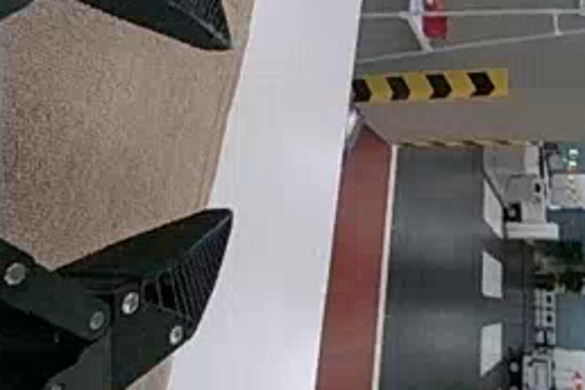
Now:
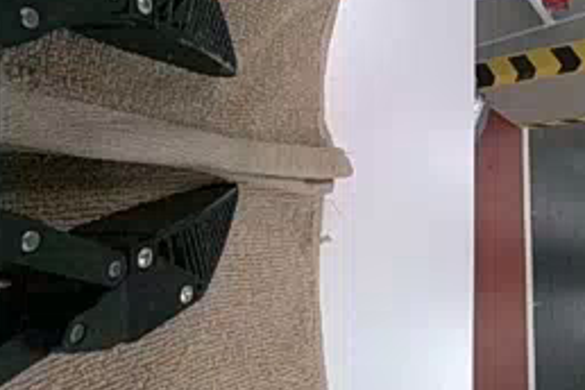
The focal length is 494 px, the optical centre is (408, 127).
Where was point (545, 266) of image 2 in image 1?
[398, 278]
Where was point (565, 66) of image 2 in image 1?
[437, 92]
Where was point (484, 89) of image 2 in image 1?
[359, 104]
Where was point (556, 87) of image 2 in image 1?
[427, 110]
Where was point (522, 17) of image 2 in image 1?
[403, 40]
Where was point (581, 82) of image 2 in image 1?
[449, 109]
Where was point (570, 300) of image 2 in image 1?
[418, 313]
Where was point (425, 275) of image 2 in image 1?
[283, 262]
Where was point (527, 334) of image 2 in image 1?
[374, 345]
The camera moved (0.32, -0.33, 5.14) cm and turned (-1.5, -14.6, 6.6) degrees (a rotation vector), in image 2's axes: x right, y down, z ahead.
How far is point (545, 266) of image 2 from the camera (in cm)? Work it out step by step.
Same point in image 1: (398, 278)
Lens distortion: small
Corrected for the turn = (398, 278) rotated by (1.5, 14.6, -6.6) degrees = (543, 261)
Parallax in y = 261 - 266 = -5 px, too small to triangulate
Depth ≈ 312.8 cm
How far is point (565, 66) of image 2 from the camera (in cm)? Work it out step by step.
Same point in image 1: (437, 92)
Lens distortion: small
Corrected for the turn = (437, 92) rotated by (1.5, 14.6, -6.6) degrees = (563, 66)
Parallax in x = 563 - 565 = -2 px, too small to triangulate
Depth ≈ 203.8 cm
